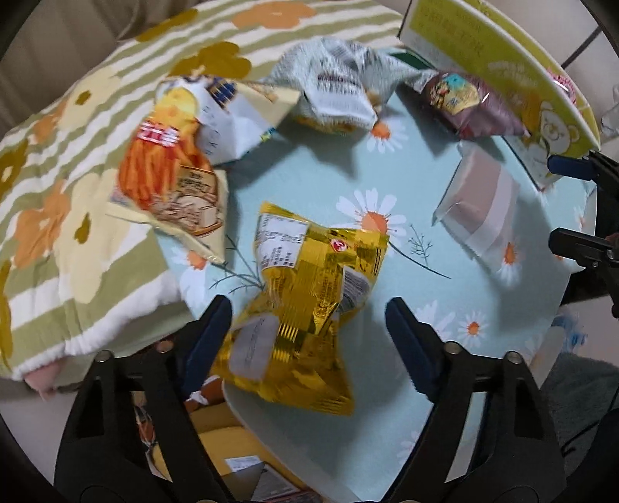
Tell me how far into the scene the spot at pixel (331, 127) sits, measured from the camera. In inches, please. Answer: 5.9 in.
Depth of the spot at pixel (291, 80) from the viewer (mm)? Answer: 134 mm.
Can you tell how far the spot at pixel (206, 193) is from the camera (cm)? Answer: 12.3 cm.
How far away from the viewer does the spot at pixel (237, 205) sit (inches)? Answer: 6.8 in.
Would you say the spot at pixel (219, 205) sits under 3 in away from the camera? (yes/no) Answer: No.
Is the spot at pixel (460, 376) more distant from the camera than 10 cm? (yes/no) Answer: No.
